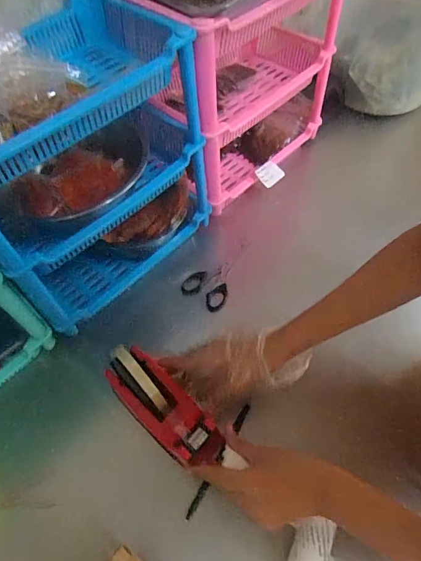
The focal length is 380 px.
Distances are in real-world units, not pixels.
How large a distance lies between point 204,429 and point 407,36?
0.897 meters

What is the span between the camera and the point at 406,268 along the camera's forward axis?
426 millimetres

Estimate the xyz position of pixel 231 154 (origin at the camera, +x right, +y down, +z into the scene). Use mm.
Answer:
(44, -251, 744)

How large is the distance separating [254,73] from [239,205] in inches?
9.32

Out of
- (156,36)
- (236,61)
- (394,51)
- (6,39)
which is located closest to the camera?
(6,39)

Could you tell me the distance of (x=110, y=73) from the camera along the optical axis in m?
0.470

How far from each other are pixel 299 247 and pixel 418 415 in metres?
0.357

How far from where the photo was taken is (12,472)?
0.602m

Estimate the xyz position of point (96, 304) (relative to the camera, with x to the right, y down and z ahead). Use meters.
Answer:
(-0.166, 0.033, 0.565)

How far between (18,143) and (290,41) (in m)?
0.554

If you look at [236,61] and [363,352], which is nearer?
[363,352]

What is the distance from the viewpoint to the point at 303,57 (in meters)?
0.691

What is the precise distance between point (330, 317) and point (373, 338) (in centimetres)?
18.7

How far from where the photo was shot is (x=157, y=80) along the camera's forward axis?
1.315ft

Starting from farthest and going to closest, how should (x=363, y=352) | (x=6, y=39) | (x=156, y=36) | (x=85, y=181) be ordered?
(x=363, y=352) > (x=85, y=181) > (x=156, y=36) > (x=6, y=39)

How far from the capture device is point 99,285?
57.0 centimetres

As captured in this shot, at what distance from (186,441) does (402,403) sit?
1.139 ft

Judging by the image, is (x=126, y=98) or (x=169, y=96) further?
(x=169, y=96)

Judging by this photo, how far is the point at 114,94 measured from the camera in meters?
0.383

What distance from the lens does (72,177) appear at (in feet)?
1.727

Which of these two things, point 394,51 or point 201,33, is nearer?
point 201,33

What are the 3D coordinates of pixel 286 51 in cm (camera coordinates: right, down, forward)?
(14.2, -42.2, 68.0)

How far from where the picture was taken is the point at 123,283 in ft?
1.927
